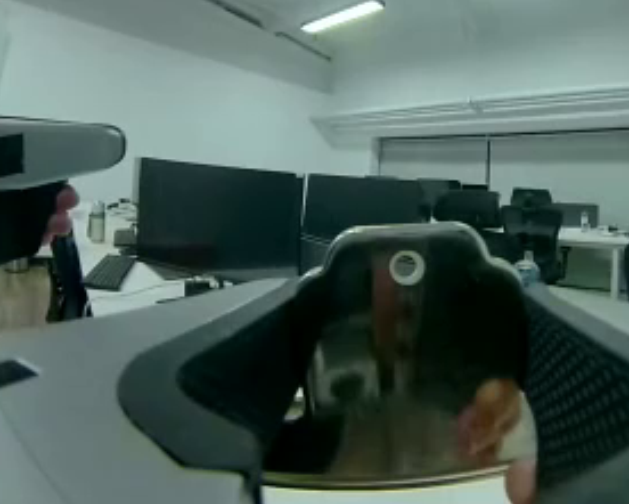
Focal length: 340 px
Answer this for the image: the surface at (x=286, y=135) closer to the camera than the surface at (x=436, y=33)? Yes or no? No
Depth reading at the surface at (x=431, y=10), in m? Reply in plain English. About 3.26 metres.
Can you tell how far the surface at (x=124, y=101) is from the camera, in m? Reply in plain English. Roughly 3.59 metres.
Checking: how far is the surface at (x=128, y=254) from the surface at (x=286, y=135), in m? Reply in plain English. ~3.61 metres
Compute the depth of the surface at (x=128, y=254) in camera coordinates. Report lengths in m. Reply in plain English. Its depth is about 1.74 metres.
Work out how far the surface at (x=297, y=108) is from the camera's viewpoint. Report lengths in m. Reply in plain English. 4.92 metres or so.
